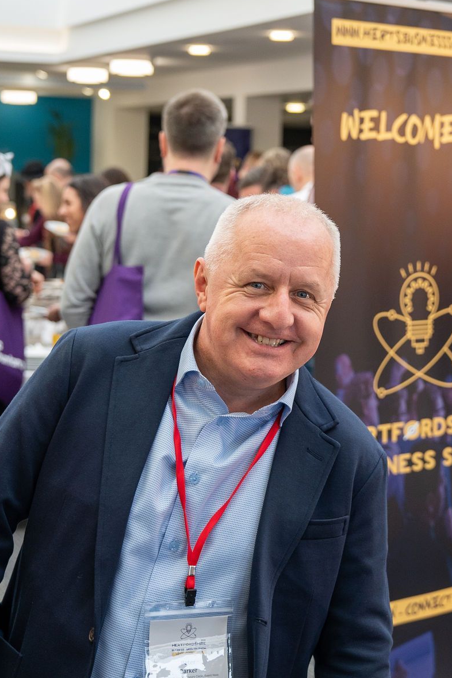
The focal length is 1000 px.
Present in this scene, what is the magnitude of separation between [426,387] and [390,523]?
0.36m

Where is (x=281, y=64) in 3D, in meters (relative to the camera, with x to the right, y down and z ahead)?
(0.65, -3.23, 11.79)

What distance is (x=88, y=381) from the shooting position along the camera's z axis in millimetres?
1433

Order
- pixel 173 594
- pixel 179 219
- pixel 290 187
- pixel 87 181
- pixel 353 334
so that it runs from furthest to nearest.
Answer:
pixel 290 187 > pixel 87 181 > pixel 179 219 > pixel 353 334 > pixel 173 594

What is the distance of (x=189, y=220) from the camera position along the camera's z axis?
3069mm

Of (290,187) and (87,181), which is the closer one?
(87,181)

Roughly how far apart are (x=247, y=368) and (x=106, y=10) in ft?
33.5

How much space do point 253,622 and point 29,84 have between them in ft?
44.4

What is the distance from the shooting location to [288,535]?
1388 millimetres

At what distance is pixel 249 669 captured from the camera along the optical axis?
1.39 metres

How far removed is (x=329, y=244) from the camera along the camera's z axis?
1388mm

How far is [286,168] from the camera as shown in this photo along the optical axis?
19.9ft

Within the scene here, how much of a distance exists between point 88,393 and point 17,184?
1330 centimetres

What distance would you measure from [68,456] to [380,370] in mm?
1257

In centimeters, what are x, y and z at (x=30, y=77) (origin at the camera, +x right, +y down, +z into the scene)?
(-270, -361, 1392)

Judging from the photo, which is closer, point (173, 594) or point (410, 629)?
point (173, 594)

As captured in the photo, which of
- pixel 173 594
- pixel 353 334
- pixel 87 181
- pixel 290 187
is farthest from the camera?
pixel 290 187

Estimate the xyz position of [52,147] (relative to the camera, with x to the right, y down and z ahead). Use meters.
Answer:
(-2.91, -3.20, 16.85)

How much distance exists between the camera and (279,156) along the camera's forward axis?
238 inches

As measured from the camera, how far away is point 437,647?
266 centimetres

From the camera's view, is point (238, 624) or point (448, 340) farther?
point (448, 340)

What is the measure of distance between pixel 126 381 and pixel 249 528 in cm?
27

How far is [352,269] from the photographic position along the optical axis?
2.42 metres
